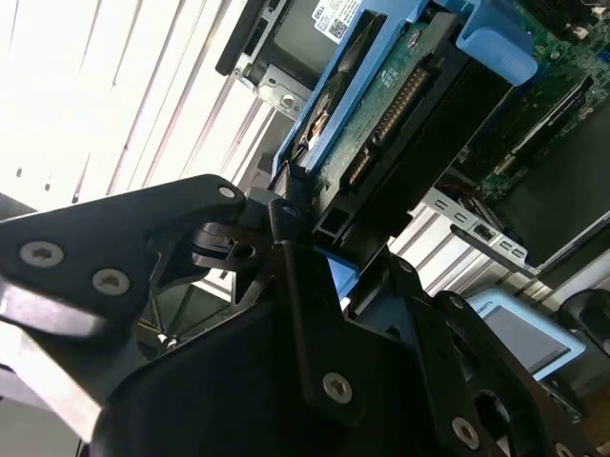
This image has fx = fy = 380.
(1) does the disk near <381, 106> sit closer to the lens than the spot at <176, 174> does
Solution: Yes
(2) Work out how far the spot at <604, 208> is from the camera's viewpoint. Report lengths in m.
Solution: 0.328 meters
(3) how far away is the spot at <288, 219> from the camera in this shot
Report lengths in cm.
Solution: 11.2 centimeters
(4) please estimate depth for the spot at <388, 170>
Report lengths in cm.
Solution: 11.1 centimeters
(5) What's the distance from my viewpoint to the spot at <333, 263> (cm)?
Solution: 12.2 centimeters
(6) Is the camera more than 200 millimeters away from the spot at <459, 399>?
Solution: No
